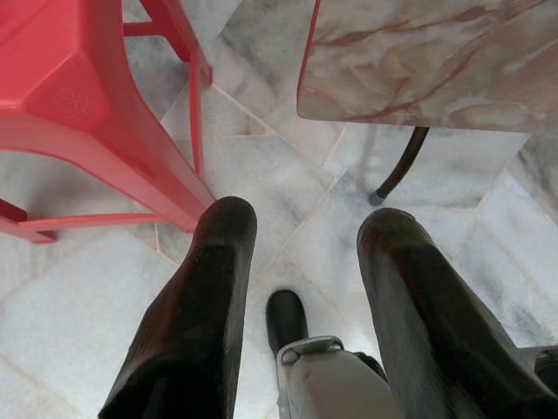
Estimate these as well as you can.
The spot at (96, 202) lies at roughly 0.651 metres from the camera.
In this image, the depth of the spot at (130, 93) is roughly 0.307 metres.
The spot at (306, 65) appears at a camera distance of 0.329 metres.
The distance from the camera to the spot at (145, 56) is 0.700 metres.
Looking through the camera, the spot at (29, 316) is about 0.614 metres away.
